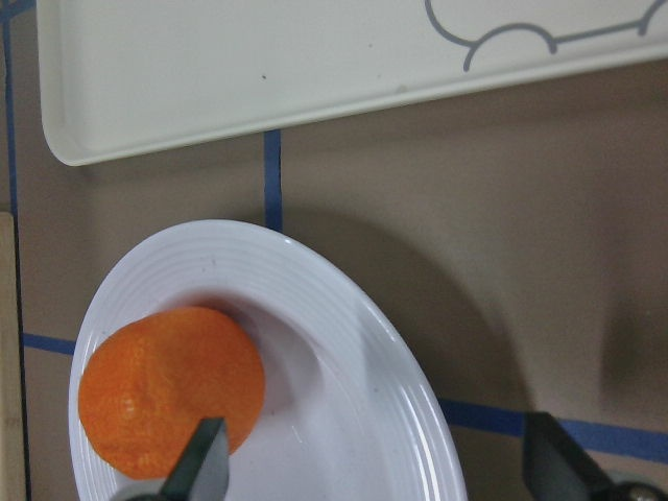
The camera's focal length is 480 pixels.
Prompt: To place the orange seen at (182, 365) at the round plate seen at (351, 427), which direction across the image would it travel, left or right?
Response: right

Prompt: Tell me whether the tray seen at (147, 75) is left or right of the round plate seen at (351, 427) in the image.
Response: left

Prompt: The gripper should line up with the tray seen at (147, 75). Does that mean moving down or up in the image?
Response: up

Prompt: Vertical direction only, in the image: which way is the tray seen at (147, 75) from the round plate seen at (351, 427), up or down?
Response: up

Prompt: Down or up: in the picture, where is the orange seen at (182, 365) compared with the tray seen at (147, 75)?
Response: down

